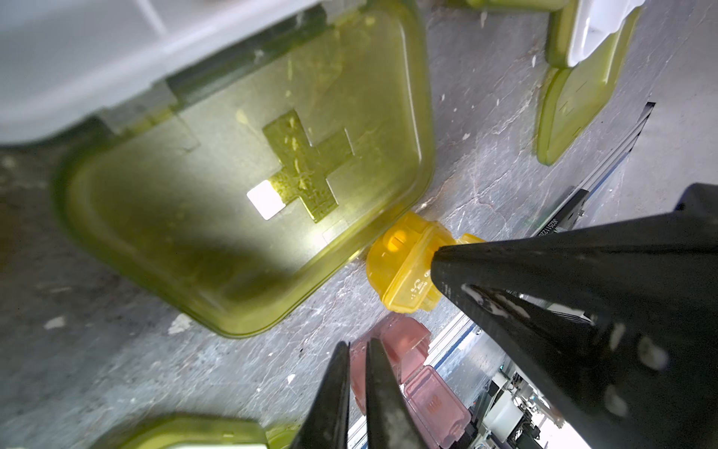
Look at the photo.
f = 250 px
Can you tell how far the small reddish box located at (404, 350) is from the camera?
About 15.5 centimeters.
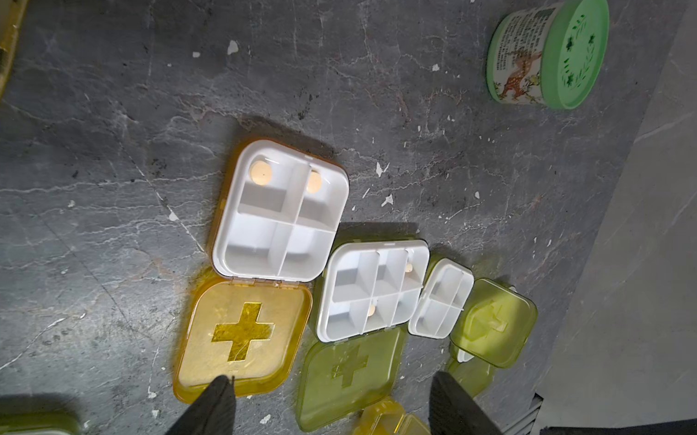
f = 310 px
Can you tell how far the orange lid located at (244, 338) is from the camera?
About 17.5 centimeters.
